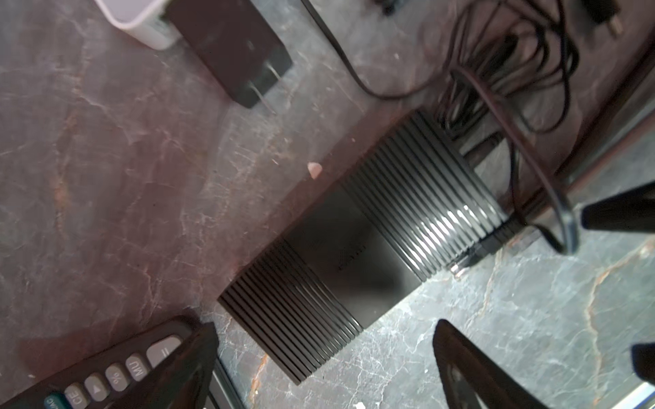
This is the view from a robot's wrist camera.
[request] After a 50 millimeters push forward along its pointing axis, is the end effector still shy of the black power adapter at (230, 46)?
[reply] yes
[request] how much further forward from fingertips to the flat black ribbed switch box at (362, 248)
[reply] 33 millimeters
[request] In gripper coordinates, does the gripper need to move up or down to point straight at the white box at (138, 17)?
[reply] up
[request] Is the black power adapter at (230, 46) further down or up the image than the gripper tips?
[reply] up
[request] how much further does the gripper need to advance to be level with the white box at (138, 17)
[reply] 75 millimeters
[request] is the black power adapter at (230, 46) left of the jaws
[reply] yes
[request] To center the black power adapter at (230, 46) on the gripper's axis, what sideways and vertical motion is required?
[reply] 42 millimeters to the left, 100 millimeters up
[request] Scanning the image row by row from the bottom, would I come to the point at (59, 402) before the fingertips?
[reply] yes
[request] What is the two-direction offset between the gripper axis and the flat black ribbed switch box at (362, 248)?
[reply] 20 millimeters to the right, 16 millimeters up
